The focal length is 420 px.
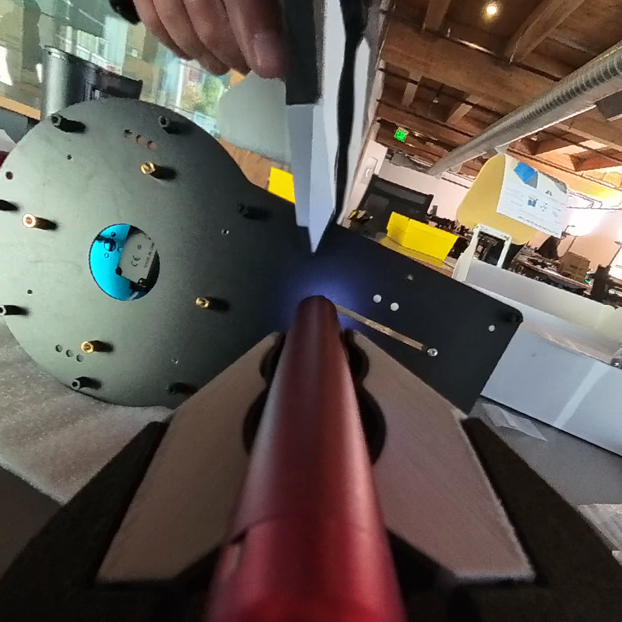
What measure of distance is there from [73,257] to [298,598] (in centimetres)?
24.3

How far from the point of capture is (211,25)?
0.215 m

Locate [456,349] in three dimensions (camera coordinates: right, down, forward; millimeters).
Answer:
(77, 22, 216)

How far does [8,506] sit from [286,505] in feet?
0.562

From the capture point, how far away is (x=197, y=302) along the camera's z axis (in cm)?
22.3

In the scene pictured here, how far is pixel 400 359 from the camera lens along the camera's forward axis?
21.9 centimetres

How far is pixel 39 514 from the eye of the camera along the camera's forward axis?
6.35 inches

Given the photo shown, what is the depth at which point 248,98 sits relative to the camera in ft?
0.685

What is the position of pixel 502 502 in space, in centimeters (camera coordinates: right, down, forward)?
(3.4, 3.5, 6.9)

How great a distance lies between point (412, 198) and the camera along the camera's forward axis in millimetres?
2877

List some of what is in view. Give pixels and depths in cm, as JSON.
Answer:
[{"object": "red screwdriver", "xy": [307, 501], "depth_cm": 5.1}]

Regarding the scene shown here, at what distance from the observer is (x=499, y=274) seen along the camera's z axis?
3.179ft

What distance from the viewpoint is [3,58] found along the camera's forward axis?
4.378 meters
